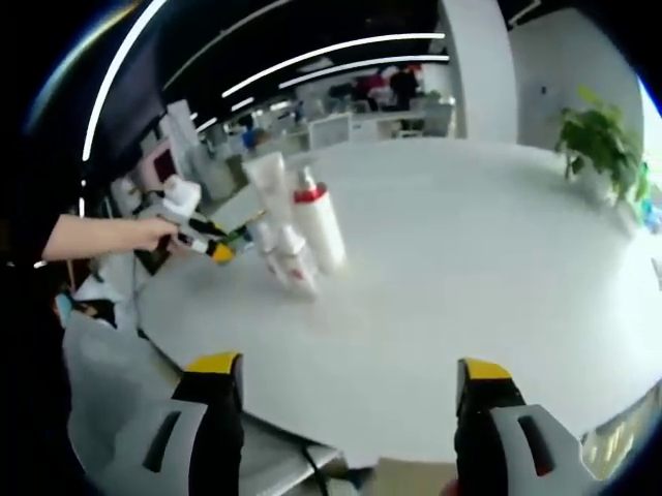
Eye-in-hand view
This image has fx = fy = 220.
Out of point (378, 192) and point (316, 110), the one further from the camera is point (316, 110).
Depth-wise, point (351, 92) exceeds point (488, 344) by 3.16 m.
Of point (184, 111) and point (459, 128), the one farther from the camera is point (184, 111).
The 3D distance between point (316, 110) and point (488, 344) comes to 4.63 m.
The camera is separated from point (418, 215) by 0.40 m.
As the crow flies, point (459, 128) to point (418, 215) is 2.67 m.
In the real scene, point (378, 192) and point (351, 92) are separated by 4.17 m, point to point.
